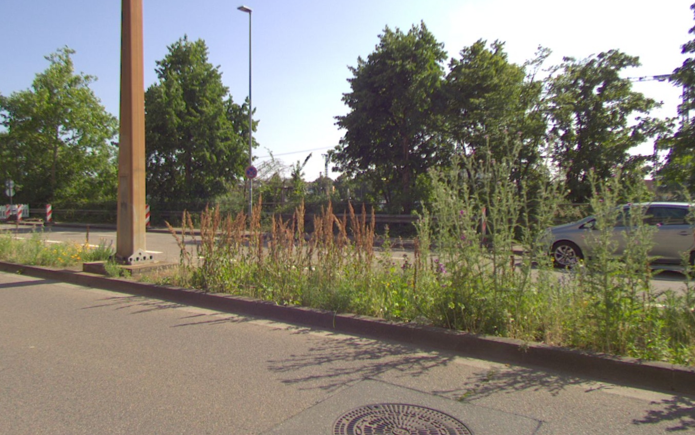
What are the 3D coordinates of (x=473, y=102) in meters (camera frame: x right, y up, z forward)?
(4.46, 4.01, 18.67)

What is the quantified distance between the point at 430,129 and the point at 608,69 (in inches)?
275

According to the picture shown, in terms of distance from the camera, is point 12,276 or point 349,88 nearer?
point 12,276

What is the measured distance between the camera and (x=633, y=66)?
19.2m

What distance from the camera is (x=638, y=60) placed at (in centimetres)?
1906

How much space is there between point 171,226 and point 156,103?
20014 millimetres

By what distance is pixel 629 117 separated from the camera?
20895 millimetres

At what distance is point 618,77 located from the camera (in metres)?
18.6

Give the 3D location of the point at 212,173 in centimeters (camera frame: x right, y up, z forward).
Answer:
(-747, 236, 2759)

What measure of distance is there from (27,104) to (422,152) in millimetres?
28036

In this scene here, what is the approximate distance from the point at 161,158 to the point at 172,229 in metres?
27.8

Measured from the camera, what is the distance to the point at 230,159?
27.7 metres

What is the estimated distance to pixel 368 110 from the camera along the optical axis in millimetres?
20598

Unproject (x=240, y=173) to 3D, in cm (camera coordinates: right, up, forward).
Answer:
(-596, 238, 2783)

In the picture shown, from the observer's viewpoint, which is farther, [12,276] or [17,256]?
[17,256]

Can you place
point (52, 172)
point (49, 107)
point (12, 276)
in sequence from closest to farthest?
point (12, 276), point (49, 107), point (52, 172)

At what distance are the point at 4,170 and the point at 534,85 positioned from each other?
44.4m

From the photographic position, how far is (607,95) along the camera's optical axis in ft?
63.8

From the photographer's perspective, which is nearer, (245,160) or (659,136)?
(659,136)

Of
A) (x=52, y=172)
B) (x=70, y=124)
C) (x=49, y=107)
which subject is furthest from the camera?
(x=70, y=124)

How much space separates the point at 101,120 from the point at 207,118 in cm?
1695

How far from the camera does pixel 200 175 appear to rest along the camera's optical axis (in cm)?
3415

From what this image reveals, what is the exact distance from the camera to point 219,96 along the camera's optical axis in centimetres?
2899
